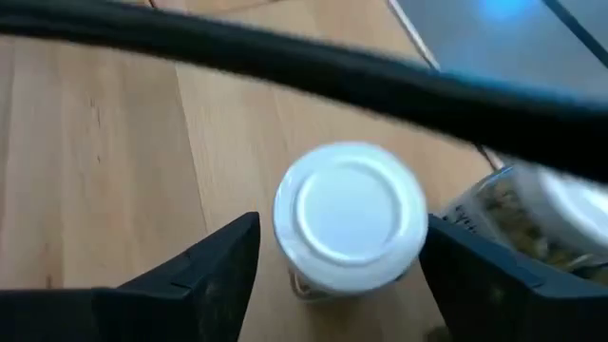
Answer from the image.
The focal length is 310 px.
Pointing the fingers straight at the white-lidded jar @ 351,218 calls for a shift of 0.1 in right and 0.5 in up.
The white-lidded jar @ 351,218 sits 3.5 in from the camera.
